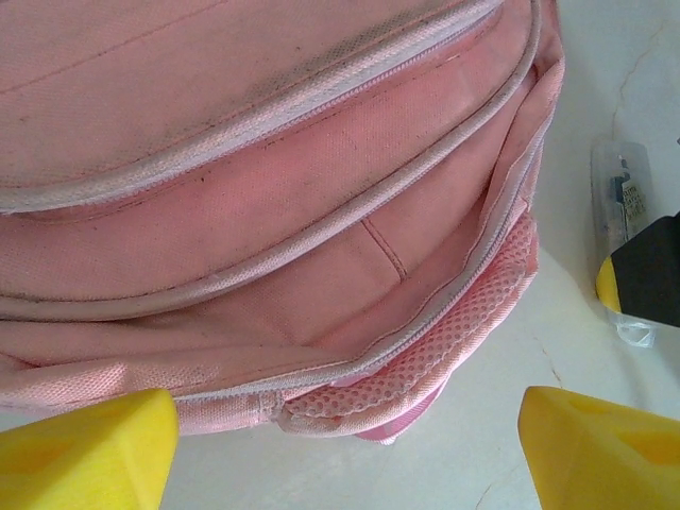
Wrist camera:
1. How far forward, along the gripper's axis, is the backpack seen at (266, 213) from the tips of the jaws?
4.8 cm
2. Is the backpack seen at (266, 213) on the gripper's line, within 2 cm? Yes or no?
No
